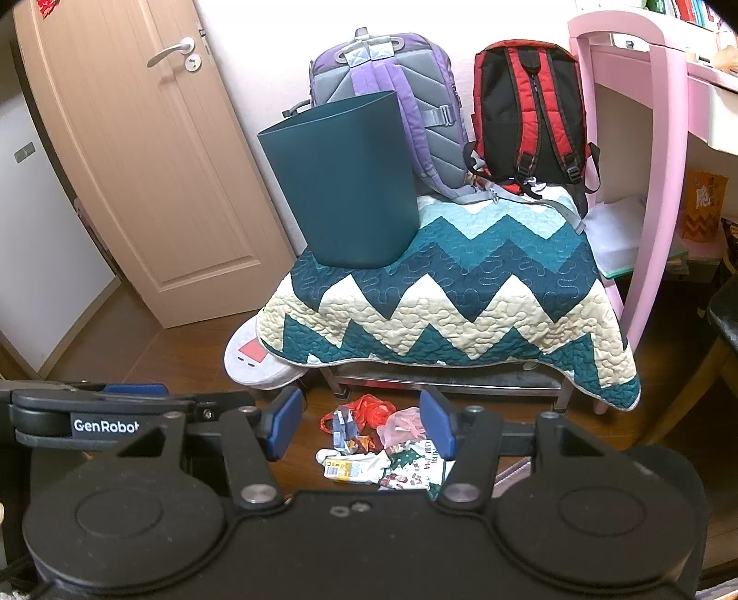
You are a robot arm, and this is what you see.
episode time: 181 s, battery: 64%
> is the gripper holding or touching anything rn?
No, the jaws are open and nothing is held between them.
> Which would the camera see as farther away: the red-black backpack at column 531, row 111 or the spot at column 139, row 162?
the spot at column 139, row 162
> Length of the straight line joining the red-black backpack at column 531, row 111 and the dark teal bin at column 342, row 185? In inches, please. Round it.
approximately 19 in
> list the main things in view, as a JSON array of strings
["door", "purple and grey backpack", "red and black backpack", "dark teal bin", "zigzag quilted cover", "bench", "pink chair", "pile of wrappers and plastic bags", "round white device", "gripper"]
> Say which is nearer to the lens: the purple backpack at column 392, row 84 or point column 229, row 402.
point column 229, row 402
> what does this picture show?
A gripper's view of a room where a teal bin and two backpacks sit on a bench with a zigzag quilt, with a small pile of wrappers and bags on the floor in front.
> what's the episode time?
181 s
